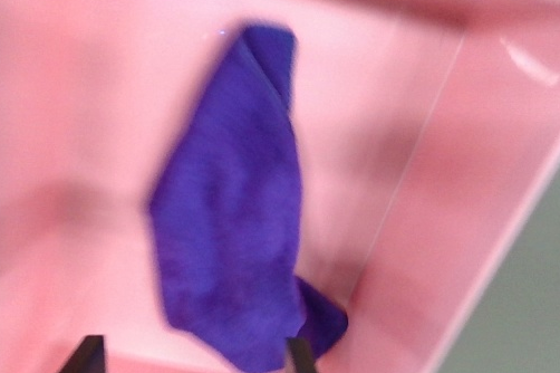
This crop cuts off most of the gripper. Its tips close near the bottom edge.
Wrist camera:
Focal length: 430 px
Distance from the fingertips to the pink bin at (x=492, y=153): 17.1 centimetres.
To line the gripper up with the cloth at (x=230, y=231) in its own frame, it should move 1.4 centimetres right and 2.5 centimetres up.
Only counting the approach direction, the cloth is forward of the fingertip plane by 12.0 centimetres.
